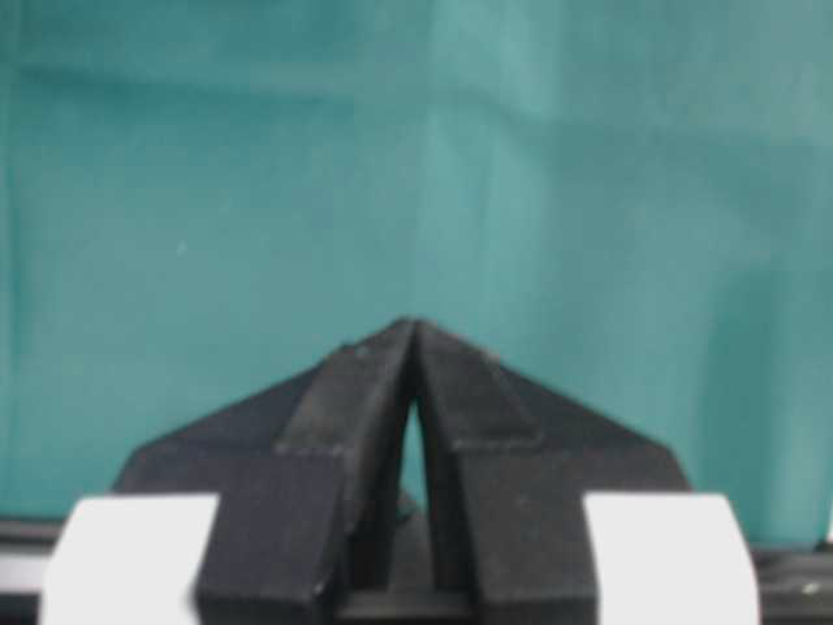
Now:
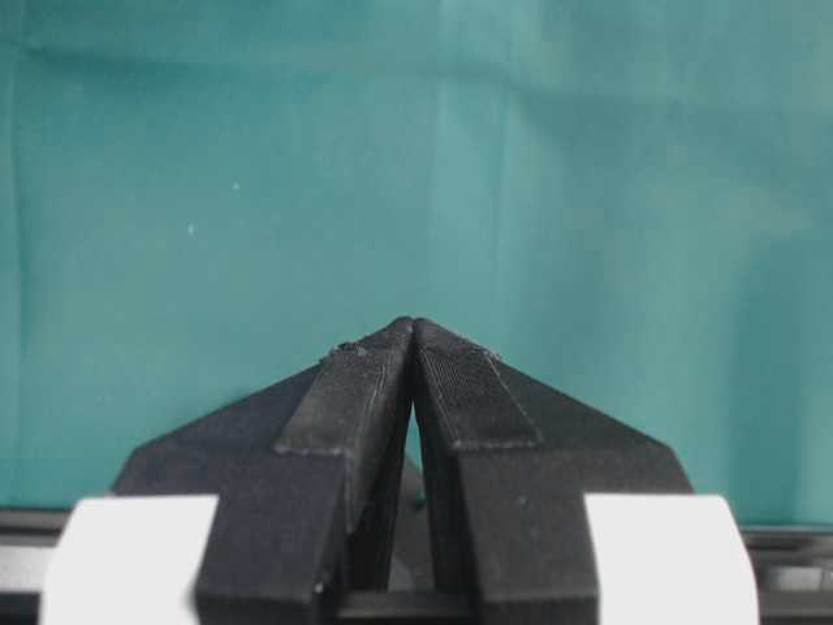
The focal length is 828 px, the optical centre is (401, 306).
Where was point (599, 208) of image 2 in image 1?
[582, 231]
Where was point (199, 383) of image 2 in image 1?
[189, 396]
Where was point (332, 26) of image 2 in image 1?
[325, 49]
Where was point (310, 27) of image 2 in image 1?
[303, 50]
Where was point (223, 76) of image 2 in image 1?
[216, 95]
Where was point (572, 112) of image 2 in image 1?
[558, 137]
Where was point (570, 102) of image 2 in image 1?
[557, 127]
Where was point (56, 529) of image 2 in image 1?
[46, 537]
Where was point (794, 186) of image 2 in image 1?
[772, 213]
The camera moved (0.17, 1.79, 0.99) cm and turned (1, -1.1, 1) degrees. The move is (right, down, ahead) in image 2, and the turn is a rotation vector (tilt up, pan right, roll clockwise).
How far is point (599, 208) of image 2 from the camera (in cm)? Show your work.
Same point in image 1: (582, 231)
Lens distortion: small
With the camera's turn undone = (582, 231) rotated by (-1, 1.1, -1) degrees = (597, 242)
Parallax in y = 242 - 208 = 34 px
Pixels from centre = 242 - 306 = -64 px
Depth = (focal length · move down - pixels from centre · move ahead) / parallax = (828 · 1.79 - (-64) · 0.99) / 34 = (1482.12 - (-63.36)) / 34 = 1545.48 / 34 = 45.5 cm
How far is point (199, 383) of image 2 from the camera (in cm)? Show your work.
Same point in image 1: (189, 396)
Lens distortion: small
With the camera's turn undone = (189, 396) rotated by (-1, 1.1, -1) degrees = (207, 414)
Parallax in y = 414 - 383 = 31 px
Pixels from centre = 414 - 306 = 108 px
Depth = (focal length · move down - pixels from centre · move ahead) / parallax = (828 · 1.79 - 108 · 0.99) / 31 = (1482.12 - 106.92) / 31 = 1375.2 / 31 = 44.4 cm
